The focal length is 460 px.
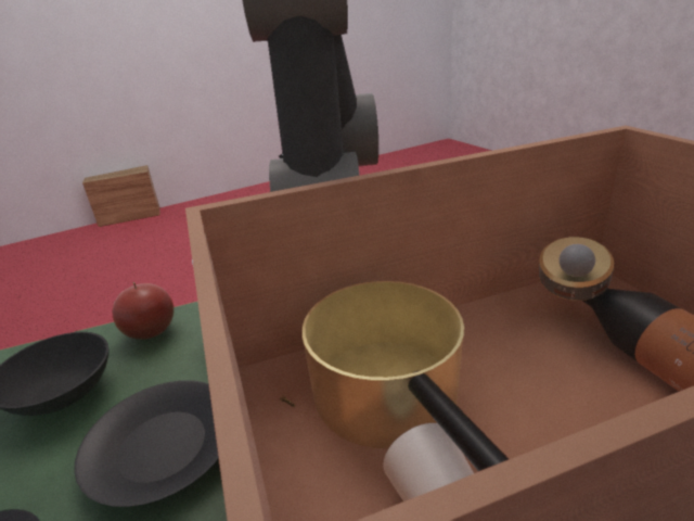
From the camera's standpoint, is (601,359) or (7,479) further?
(601,359)

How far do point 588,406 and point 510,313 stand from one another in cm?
17.6

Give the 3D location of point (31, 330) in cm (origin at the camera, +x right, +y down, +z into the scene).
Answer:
(-128.3, 28.5, 188.0)

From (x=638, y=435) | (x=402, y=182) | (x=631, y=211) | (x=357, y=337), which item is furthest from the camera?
(x=631, y=211)

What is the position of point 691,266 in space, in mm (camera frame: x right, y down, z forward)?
(440, 8, 590)

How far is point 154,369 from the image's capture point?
60.1cm

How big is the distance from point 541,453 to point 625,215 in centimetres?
58.3

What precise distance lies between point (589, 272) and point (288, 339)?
0.382 meters

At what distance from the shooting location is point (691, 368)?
0.459 metres

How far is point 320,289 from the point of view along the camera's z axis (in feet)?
1.894

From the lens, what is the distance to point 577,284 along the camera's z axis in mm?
560

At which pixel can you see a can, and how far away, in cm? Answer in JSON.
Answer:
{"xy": [572, 283], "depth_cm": 56.3}

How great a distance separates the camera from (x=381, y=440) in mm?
459

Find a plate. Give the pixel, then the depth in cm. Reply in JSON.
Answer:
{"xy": [149, 445], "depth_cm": 48.9}

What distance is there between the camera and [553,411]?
49.0 centimetres

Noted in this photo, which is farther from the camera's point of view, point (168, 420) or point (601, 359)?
point (601, 359)

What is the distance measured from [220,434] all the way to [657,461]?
20.8 centimetres

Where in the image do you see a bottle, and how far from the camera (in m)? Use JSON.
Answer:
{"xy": [650, 332], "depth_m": 0.500}

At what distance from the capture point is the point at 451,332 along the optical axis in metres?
0.520

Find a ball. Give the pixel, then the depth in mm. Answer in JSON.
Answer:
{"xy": [577, 259], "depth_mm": 539}

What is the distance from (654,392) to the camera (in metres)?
0.503
